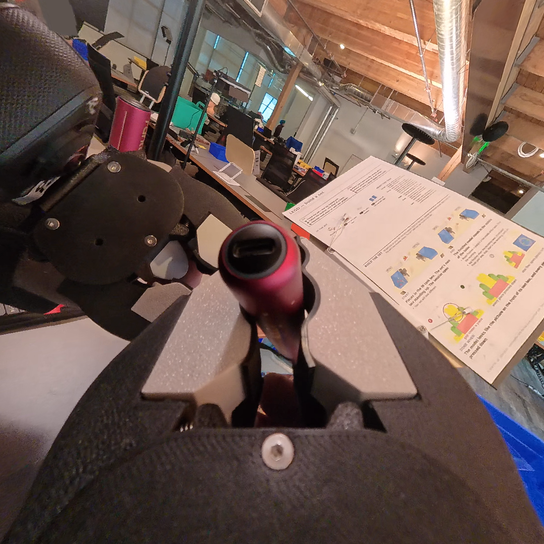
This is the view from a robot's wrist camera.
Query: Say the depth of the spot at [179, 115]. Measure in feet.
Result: 9.7 feet
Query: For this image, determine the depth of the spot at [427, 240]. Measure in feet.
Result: 1.5 feet
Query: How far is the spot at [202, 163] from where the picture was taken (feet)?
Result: 7.7 feet
